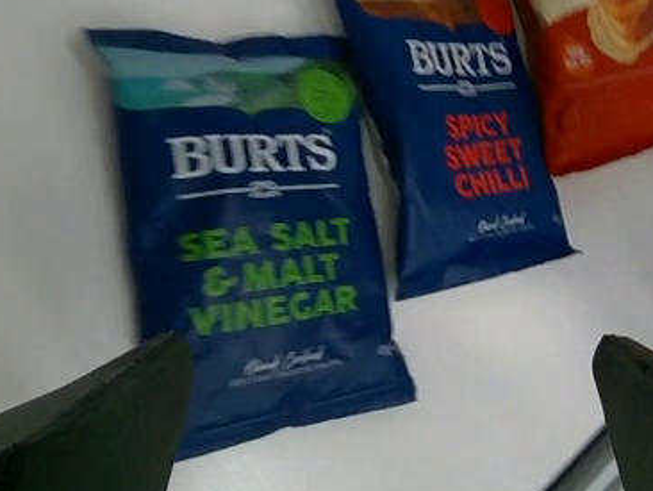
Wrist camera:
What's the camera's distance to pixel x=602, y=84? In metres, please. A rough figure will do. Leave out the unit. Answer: 0.41
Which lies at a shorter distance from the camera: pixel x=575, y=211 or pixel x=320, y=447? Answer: pixel x=320, y=447
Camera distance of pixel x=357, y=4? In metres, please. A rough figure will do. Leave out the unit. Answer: 0.37
